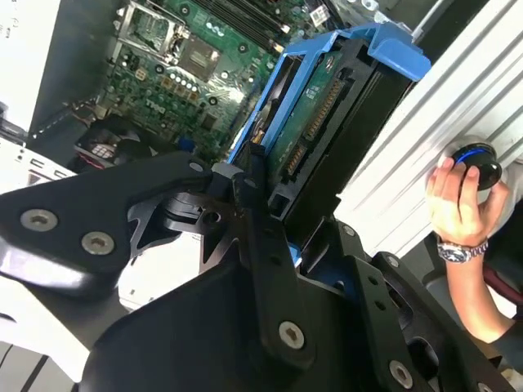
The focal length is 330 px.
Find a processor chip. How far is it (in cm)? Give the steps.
Pixel: (200, 57)
Edges: (184, 49), (215, 68)
Span in pixels = sqrt((215 - 184)^2 + (68 - 49)^2) = 36 px
Real span ≈ 4.1 cm
Distance from the camera = focal length * real span / span in pixels = 330 * 4.1 / 36 = 37.6 cm
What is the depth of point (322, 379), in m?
0.06
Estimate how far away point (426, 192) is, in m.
0.48
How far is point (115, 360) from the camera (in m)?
0.05
